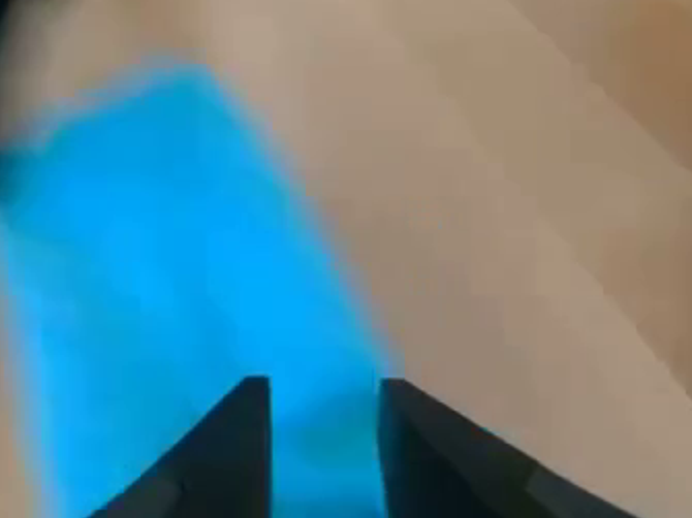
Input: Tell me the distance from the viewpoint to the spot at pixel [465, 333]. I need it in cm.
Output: It's roughly 19.9 cm from the lens.
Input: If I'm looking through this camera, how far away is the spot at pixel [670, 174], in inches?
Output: Estimated at 8.7 in.
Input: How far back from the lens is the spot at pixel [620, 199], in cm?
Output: 21.9 cm, roughly.
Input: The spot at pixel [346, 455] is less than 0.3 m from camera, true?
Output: yes
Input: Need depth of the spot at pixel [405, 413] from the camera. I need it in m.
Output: 0.090 m, roughly.
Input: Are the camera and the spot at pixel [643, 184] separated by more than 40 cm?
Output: no
